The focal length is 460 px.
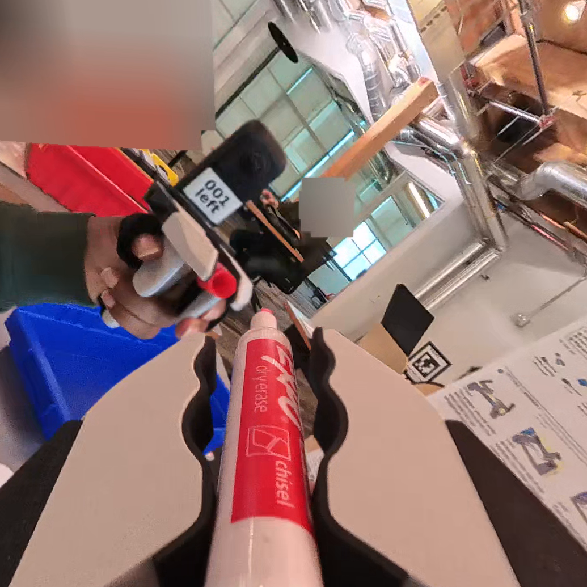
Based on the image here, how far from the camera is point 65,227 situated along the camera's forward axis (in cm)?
35.6

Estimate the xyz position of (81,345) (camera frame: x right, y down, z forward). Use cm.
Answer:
(-30.4, 8.0, 62.6)

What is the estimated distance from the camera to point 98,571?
0.057 m

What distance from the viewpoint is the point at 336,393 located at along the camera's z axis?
0.099 meters

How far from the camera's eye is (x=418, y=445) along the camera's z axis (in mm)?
85

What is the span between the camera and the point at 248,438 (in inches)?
3.30

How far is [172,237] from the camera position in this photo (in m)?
0.272

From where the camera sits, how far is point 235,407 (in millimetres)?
99

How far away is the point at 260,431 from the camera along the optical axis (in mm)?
86

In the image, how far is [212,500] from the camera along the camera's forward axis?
0.071 m
